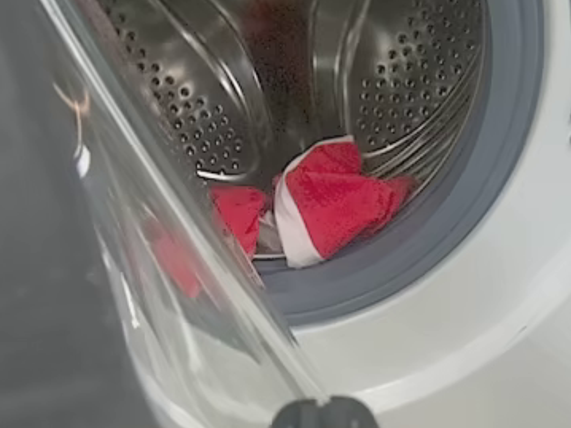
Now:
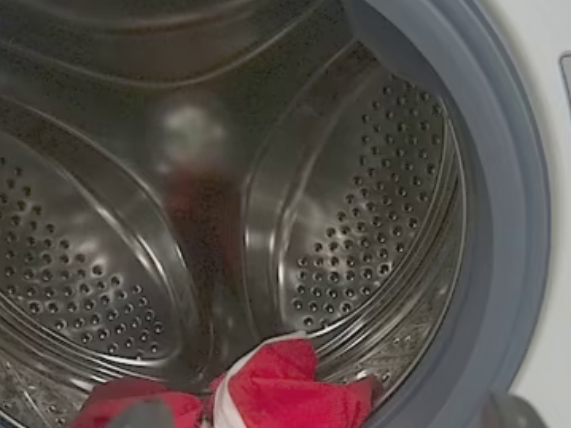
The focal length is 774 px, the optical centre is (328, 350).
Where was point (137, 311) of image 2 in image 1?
[220, 129]
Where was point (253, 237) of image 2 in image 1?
[320, 60]
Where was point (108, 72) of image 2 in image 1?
out of view
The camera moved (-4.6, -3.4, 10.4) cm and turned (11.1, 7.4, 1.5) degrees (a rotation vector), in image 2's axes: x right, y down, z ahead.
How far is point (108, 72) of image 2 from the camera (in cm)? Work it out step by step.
Match in image 1: out of view, so can't triangulate
Estimated depth ~ 63.1 cm
